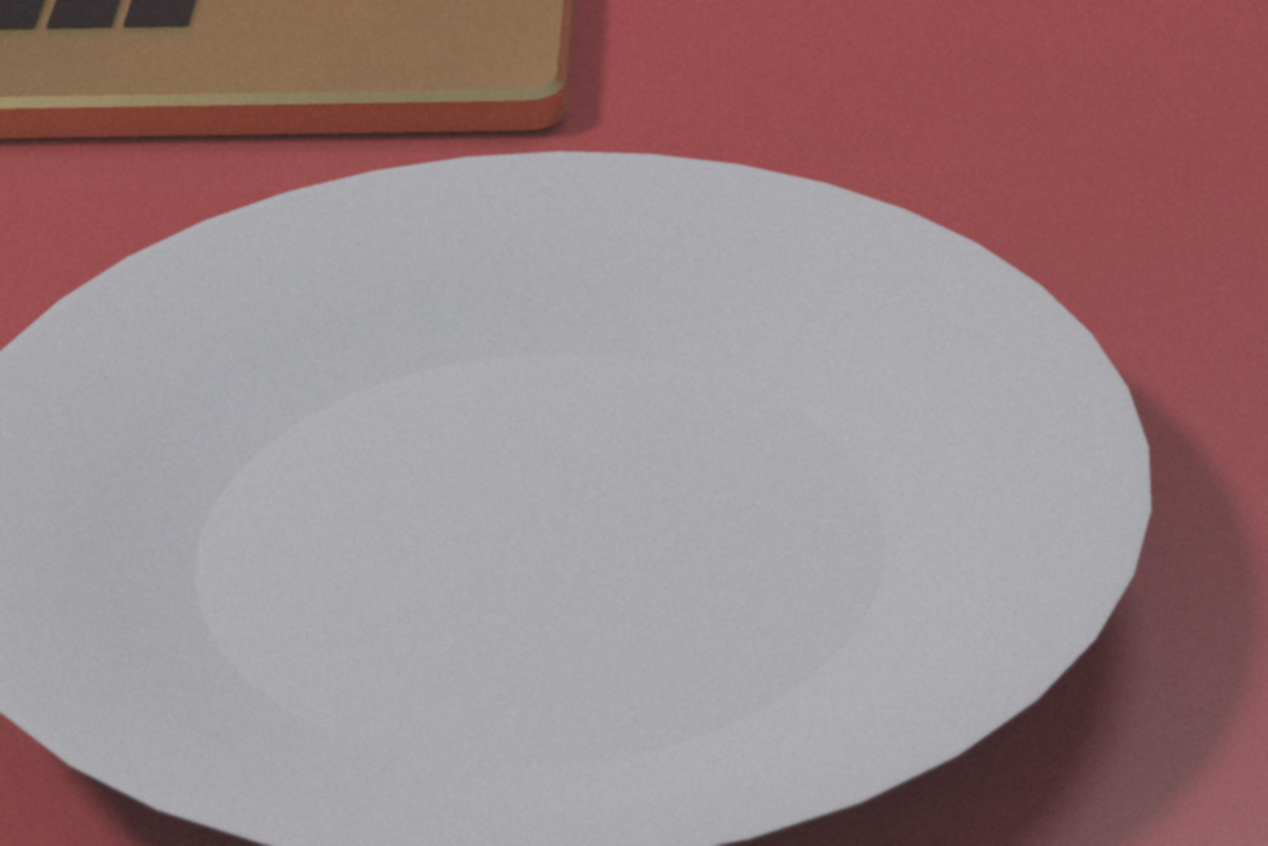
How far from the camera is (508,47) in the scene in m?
0.79

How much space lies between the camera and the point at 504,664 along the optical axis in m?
0.61

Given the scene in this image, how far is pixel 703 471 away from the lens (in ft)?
2.15

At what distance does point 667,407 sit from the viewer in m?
0.68

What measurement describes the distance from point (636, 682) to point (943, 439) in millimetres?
91

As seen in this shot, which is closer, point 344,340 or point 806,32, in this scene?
point 344,340

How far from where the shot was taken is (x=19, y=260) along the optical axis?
73.9cm

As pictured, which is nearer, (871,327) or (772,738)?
(772,738)

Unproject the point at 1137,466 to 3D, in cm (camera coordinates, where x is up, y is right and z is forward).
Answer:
(-0.8, 9.5, 61.8)

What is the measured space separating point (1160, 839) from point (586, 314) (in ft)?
0.63

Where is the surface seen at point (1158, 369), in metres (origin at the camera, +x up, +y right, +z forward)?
(0.011, 0.110, 0.689)

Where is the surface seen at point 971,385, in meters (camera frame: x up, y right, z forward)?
(0.007, 0.068, 0.660)

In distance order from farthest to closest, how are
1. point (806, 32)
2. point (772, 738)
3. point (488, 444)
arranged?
point (806, 32)
point (488, 444)
point (772, 738)

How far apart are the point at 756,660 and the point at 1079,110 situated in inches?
8.94

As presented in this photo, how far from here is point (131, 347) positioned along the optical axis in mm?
675

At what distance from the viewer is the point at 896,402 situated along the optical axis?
2.184 feet

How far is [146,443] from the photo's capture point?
0.66 metres

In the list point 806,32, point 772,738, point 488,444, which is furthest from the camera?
point 806,32

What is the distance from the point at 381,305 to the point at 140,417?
0.06 m

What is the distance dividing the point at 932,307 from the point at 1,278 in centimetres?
21.0

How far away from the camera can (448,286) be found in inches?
27.70

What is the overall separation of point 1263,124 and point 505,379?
205mm
